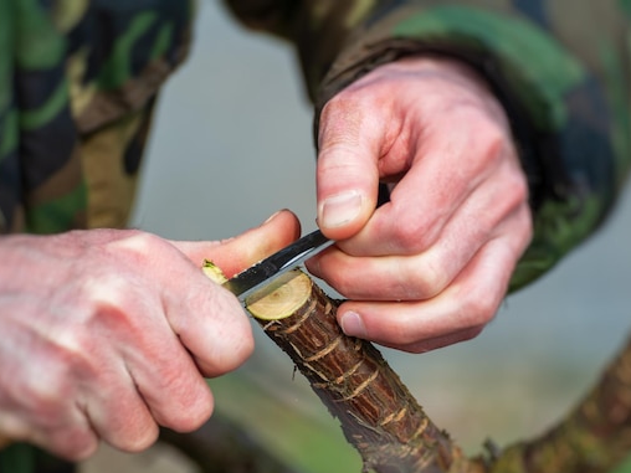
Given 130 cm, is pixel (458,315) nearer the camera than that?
yep
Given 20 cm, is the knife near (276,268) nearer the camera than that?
nope
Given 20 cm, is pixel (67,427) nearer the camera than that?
nope
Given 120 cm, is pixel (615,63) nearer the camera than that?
yep
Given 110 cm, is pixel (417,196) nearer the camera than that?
yep
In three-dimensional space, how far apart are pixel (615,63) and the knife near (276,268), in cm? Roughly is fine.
around 30 cm
